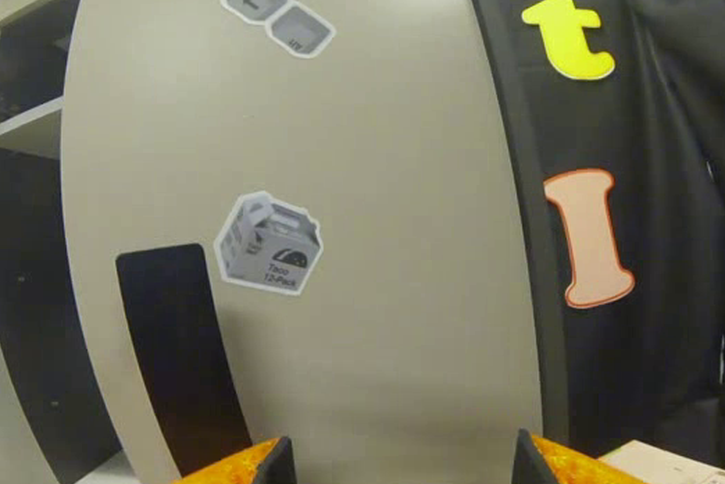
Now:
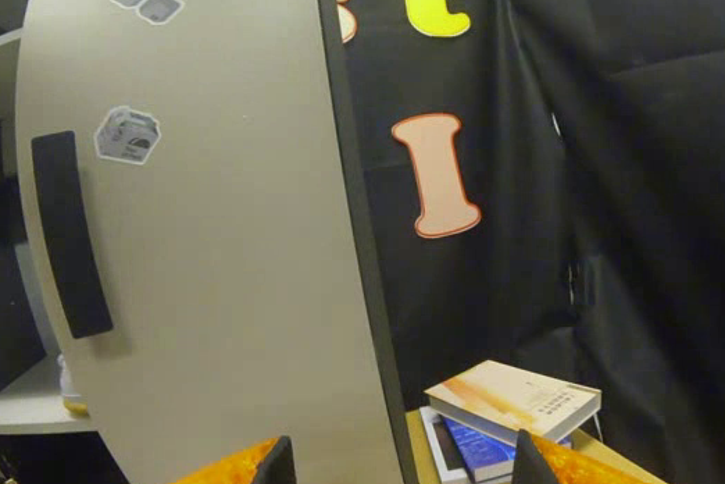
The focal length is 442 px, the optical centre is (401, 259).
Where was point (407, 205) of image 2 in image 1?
[559, 270]
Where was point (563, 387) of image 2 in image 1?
[712, 474]
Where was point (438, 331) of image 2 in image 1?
[584, 405]
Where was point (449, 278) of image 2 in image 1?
[599, 353]
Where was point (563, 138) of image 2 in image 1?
[719, 193]
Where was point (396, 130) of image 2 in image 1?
[546, 187]
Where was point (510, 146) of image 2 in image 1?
[663, 204]
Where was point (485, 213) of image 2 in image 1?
[638, 279]
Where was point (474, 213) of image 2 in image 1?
[627, 279]
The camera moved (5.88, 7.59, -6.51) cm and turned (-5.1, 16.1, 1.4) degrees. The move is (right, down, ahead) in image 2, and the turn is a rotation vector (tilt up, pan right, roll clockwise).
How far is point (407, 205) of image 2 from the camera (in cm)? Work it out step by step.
In image 1: (559, 270)
Lens distortion: too large to triangulate
Depth ~ 95.7 cm
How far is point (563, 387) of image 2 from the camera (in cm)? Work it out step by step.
In image 1: (712, 474)
Lens distortion: too large to triangulate
Depth ~ 70.8 cm
